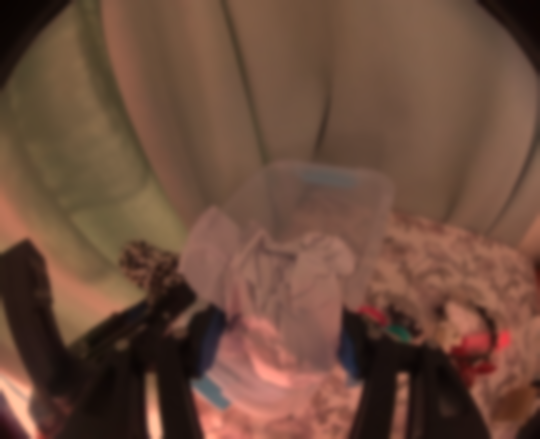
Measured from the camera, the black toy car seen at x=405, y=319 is 0.249 m away.
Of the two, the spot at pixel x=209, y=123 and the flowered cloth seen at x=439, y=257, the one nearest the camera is the spot at pixel x=209, y=123.
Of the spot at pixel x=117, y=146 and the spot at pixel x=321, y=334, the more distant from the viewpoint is the spot at pixel x=117, y=146.
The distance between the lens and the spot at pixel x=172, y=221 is 0.336 m.
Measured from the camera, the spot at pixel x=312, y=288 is 0.091 m away.
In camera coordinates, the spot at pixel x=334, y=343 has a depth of 0.088 m.
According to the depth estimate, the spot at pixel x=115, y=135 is 0.201 m from the camera.
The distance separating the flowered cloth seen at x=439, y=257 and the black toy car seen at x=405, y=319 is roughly 0.148 m.
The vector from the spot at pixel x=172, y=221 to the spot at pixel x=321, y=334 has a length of 0.327 m.
